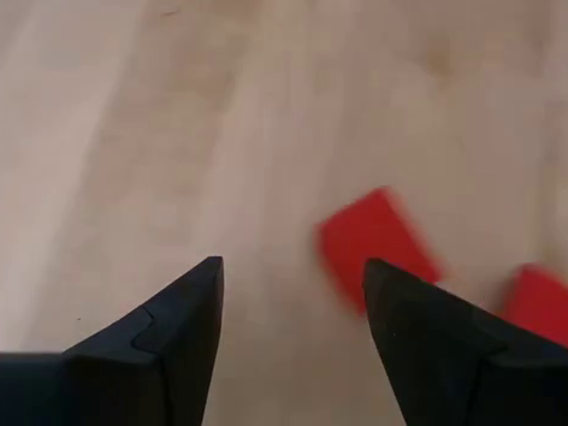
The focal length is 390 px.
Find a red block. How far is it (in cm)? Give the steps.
Pixel: (367, 232)
Edge pixels: (335, 278), (413, 230)
Size in the image = √((413 - 335)² + (278 - 230)²) = 92 px
True size ≈ 3.2 cm
Distance from the camera = focal length · true size / size in the image = 390 · 3.2 / 92 = 13.6 cm
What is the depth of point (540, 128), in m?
0.174
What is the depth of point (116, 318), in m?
0.137
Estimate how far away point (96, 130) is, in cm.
15.4
